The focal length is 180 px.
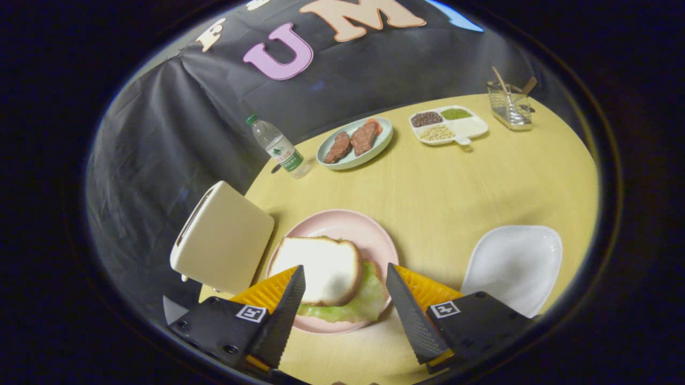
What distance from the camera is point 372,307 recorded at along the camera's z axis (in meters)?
0.157

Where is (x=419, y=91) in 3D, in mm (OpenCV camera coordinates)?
(285, -491, 526)

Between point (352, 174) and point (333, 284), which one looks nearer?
point (333, 284)

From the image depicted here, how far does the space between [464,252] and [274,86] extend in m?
0.911

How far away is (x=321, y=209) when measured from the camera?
0.349 m

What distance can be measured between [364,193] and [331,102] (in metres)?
0.575

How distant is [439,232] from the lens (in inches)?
8.01

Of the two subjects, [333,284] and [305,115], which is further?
[305,115]

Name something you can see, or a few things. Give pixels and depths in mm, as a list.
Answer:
- pink plate (374,235): 229 mm
- leafy greens (364,302): 164 mm

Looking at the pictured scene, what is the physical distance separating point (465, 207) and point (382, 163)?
205 mm

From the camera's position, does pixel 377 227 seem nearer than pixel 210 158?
Yes

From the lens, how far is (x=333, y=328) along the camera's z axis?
16.1cm

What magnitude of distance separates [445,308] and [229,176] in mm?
1002

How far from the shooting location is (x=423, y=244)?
0.205m

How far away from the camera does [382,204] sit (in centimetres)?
28.4

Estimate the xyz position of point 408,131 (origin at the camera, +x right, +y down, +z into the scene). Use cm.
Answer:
(15.6, -19.8, 39.8)

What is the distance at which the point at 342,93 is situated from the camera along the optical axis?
604 millimetres

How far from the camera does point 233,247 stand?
0.270m
